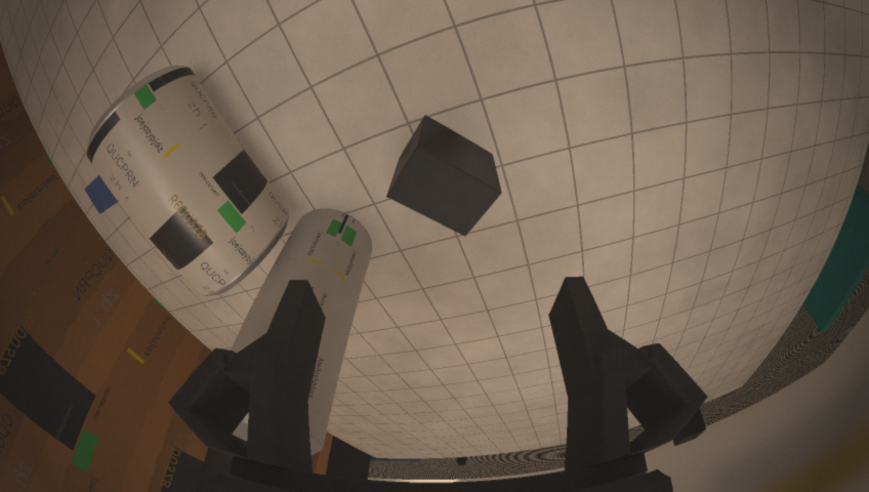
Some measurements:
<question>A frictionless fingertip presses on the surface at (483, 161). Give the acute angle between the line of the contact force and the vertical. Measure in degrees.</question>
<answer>approximately 90 deg</answer>
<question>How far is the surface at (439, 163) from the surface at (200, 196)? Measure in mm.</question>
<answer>approximately 108 millimetres</answer>
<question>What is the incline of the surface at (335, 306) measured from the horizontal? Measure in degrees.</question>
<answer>approximately 90 deg</answer>
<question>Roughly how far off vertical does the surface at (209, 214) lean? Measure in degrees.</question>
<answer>approximately 40 deg</answer>
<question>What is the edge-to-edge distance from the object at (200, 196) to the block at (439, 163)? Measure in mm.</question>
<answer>approximately 63 millimetres</answer>
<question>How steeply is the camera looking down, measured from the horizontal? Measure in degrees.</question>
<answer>approximately 50 deg</answer>
